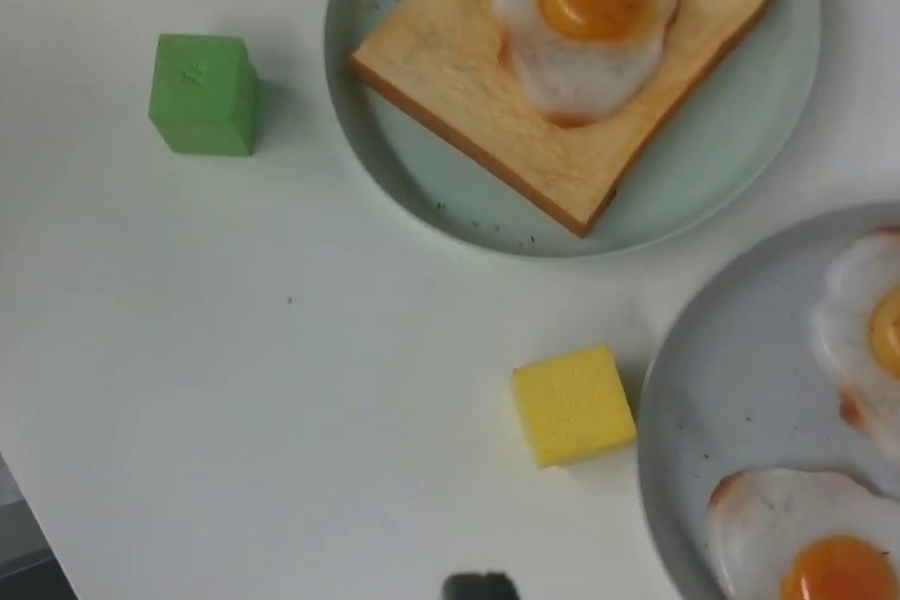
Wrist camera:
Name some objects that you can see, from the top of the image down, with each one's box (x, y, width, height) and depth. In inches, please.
- green cube: [148, 34, 111, 123]; 16.3 in
- yellow cube: [512, 345, 124, 123]; 14.7 in

